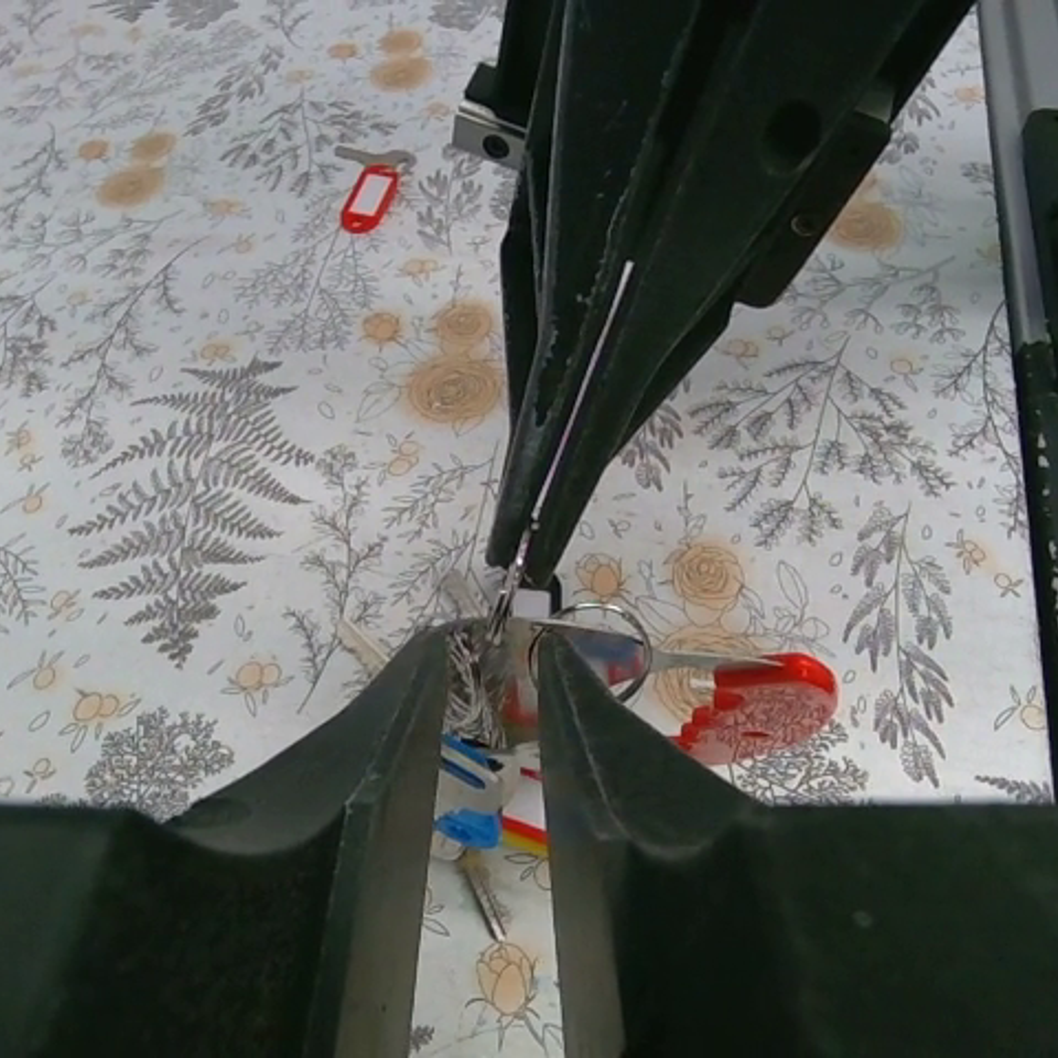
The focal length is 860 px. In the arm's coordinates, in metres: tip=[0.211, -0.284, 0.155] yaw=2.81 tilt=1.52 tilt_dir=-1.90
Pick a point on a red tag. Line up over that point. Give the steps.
Red tag: pixel (378, 186)
Where the gripper would land: (536, 878)
Offset right in the image ~ -0.077 m
Offset up in the image ~ 0.358 m
Image right, in the arm's axes = (cos(yaw), sin(yaw)) = (cos(2.81), sin(2.81)) = (-0.946, 0.326)
Image up, in the arm's axes = (-sin(yaw), cos(yaw)) = (-0.326, -0.946)
Move = offset right * image right + offset up * image up = -0.077 * (-0.946, 0.326) + 0.358 * (-0.326, -0.946) = (-0.044, -0.364) m
Target = tip + move = (0.211, -0.284) + (-0.044, -0.364) = (0.167, -0.648) m
Length of the move = sqrt((-0.044)**2 + (-0.364)**2) = 0.367 m
Lined up to begin with (within 0.02 m)? 0.367 >= 0.02, so no
